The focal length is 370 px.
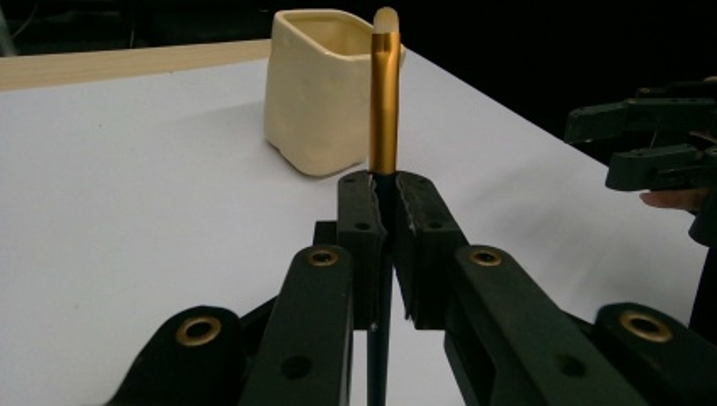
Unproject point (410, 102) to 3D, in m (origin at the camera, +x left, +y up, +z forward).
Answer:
(-0.066, 0.130, 0.474)

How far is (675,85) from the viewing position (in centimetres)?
25.7

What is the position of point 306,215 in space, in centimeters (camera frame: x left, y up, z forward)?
(4.0, -1.0, 28.5)

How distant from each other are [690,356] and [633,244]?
1.299 ft

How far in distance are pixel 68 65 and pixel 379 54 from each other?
42.4cm

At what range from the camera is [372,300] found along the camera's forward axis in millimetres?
81

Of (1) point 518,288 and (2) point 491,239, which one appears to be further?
(2) point 491,239

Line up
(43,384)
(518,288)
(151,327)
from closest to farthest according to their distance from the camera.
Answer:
(518,288) < (43,384) < (151,327)

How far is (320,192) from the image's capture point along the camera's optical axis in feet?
1.010

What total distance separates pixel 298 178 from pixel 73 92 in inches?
8.41

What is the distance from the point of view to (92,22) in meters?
1.685

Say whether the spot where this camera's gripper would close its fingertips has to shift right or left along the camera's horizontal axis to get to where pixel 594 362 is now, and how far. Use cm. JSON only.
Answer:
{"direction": "right", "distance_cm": 2.2}

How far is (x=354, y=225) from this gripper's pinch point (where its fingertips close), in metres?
0.035

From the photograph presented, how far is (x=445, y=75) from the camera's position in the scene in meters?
0.573

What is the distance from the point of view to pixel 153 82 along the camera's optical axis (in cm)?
36.1

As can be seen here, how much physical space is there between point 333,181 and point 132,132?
6.74 inches

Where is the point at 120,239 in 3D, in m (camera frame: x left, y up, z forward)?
(0.149, -0.023, 0.228)

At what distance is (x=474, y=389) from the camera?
6.6 centimetres

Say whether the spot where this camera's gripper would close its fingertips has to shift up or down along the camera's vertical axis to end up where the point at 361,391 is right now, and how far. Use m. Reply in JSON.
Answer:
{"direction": "down", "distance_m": 0.095}

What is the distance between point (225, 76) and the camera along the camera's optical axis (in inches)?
15.86

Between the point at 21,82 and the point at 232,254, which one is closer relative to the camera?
the point at 232,254

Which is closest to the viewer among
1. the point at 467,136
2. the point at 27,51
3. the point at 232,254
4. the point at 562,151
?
the point at 232,254

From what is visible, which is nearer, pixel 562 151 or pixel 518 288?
pixel 518 288

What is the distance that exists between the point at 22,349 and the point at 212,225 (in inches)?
4.45

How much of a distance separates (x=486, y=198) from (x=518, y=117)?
22.8cm

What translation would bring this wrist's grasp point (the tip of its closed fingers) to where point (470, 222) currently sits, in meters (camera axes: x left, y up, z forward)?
(-0.092, -0.010, 0.218)

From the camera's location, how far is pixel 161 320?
0.655 feet
